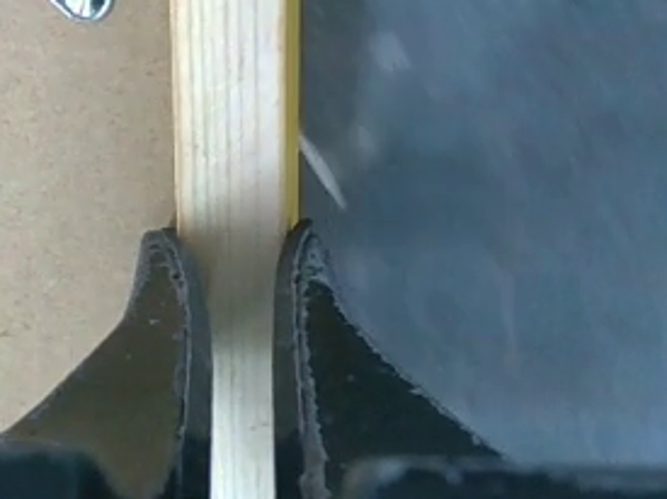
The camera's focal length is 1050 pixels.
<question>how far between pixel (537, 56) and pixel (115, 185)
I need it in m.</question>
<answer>0.065 metres</answer>
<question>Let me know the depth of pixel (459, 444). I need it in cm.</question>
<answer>8.5 centimetres</answer>
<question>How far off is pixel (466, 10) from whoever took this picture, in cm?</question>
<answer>14.7 centimetres</answer>
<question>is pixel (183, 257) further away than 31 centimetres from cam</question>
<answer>nope</answer>
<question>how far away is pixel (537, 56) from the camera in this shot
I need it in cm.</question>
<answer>14.9 centimetres</answer>
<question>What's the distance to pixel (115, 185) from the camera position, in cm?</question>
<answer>15.6 centimetres</answer>
